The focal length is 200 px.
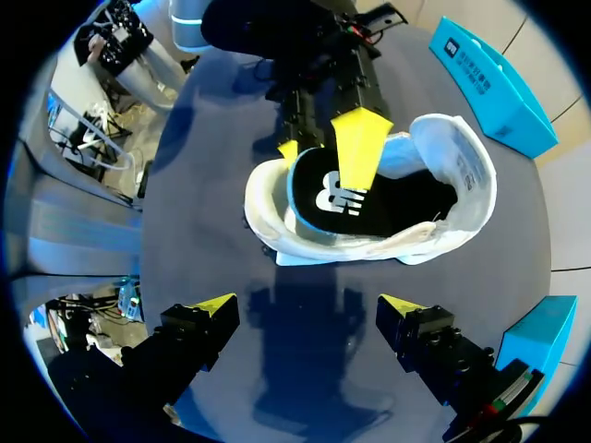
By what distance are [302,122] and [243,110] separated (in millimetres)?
190

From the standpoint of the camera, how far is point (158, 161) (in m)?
0.24

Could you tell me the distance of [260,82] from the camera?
263mm

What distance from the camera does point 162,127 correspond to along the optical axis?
1.15 metres

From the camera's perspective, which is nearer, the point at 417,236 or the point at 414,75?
the point at 417,236

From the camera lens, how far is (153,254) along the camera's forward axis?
0.717 feet

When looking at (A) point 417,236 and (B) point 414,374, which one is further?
(B) point 414,374

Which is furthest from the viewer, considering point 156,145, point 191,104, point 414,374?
point 156,145

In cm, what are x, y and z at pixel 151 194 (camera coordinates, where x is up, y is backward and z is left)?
(5.2, -23.3, 24.9)

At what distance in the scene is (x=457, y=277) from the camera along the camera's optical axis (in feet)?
0.68

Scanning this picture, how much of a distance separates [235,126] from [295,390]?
381 mm

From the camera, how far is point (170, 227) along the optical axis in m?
0.22

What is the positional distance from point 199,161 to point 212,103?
122 millimetres

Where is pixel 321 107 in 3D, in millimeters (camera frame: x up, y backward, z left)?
(178, -250, -20)

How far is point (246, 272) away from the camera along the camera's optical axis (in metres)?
0.21

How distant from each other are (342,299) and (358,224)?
0.12 m

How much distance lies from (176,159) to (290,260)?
0.24 meters

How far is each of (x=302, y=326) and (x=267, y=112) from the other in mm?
295

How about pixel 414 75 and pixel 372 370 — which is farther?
pixel 414 75

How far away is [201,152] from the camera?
24.1 centimetres

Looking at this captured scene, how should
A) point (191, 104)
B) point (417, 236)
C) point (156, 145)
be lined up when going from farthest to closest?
1. point (156, 145)
2. point (191, 104)
3. point (417, 236)

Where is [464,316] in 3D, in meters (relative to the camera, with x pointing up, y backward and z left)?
(-0.133, -0.197, -0.232)

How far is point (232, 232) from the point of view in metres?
0.22
